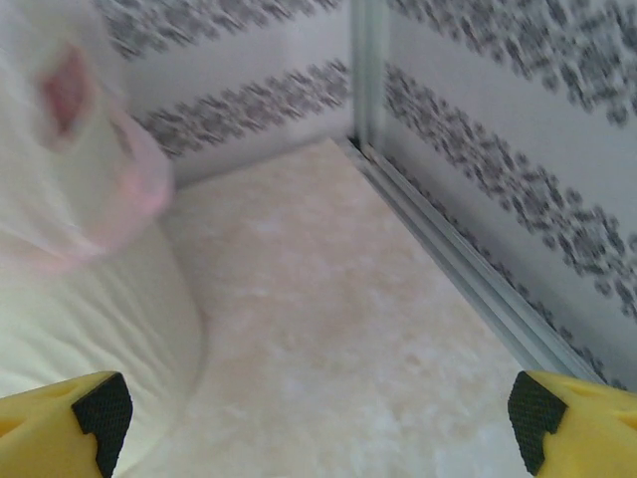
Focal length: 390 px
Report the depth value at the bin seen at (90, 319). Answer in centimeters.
20
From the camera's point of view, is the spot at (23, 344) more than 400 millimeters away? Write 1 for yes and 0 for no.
0
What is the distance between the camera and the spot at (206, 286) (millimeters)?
421
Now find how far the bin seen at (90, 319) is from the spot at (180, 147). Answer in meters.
0.36
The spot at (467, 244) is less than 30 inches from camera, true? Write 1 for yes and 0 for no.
1
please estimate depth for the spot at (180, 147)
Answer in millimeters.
519
